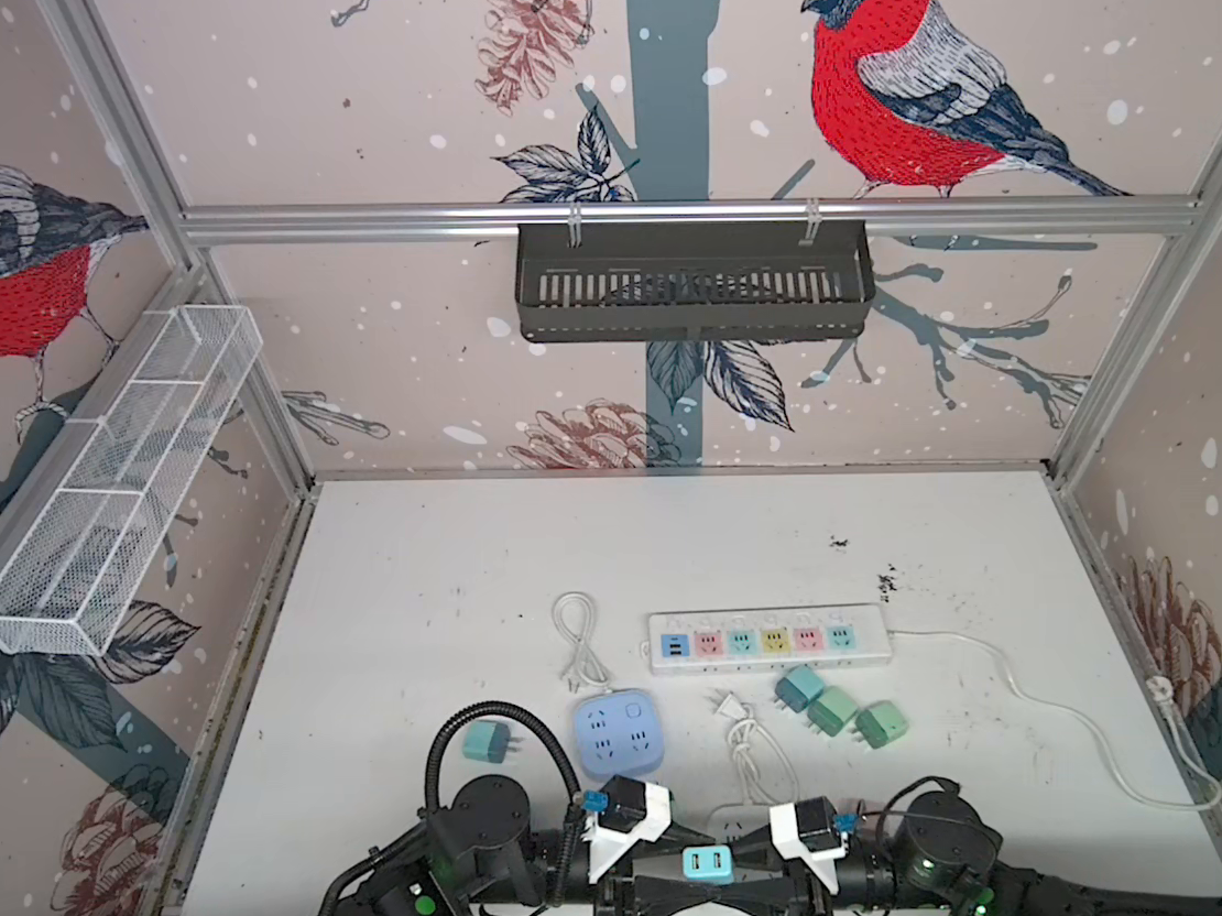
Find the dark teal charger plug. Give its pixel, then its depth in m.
(802, 685), 0.969 m
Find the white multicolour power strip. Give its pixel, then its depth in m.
(772, 640), 1.006 m
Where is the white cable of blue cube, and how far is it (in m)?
(575, 612), 1.065 m
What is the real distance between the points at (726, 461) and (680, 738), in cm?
48.8
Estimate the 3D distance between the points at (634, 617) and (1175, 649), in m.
0.69
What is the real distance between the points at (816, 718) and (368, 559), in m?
0.65
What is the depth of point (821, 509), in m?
1.20
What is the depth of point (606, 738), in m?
0.92
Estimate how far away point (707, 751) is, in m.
0.94
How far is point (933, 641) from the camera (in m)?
1.04
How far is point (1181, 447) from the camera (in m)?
0.99
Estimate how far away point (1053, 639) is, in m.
1.03
